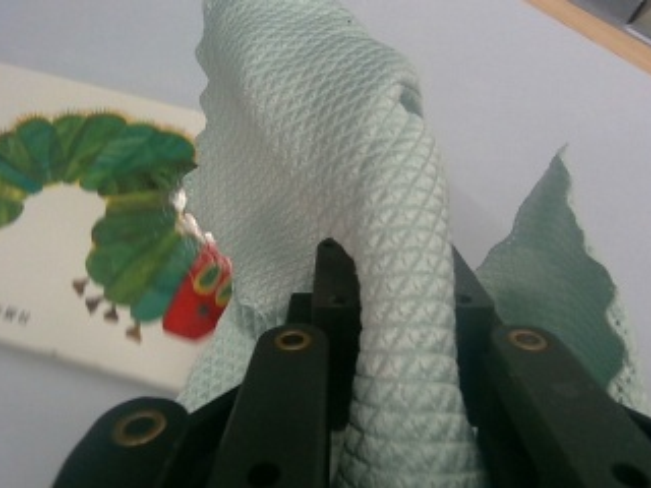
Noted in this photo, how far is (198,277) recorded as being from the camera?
7.15 inches

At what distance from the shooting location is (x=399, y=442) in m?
0.06

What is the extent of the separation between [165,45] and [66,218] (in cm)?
13.4

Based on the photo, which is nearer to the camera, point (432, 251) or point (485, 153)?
point (432, 251)

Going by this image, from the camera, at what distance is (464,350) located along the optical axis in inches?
2.95

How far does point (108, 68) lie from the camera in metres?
0.26

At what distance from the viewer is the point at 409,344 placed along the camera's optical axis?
0.07 m

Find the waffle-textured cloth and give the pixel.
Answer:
(361, 204)

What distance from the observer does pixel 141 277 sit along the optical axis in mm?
181

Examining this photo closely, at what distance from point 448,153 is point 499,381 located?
0.19m

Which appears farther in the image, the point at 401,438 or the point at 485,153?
the point at 485,153

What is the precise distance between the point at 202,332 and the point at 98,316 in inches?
1.58

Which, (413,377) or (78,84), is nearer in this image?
(413,377)

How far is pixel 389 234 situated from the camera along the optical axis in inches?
2.84

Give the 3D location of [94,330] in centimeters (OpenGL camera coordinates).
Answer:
(-8.7, -3.3, -16.9)

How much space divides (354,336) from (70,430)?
14.0 centimetres

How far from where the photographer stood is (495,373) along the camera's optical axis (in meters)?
0.07

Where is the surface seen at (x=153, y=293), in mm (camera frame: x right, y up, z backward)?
(-68, -20, -178)
